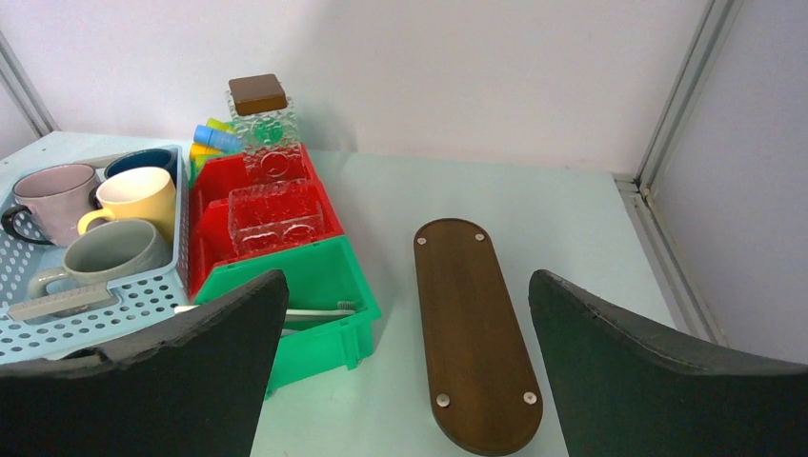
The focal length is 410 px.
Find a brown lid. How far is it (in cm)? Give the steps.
Pixel: (256, 90)
Endpoints: (233, 98), (282, 89)
Span in pixels = √((282 - 233)² + (98 - 89)²) = 50 px
True span ≈ 5.8 cm
Depth = focal length · true span / span in pixels = 410 · 5.8 / 50 = 47.6 cm
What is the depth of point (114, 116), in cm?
81.7
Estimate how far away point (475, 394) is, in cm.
37.8
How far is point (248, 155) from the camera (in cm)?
52.8
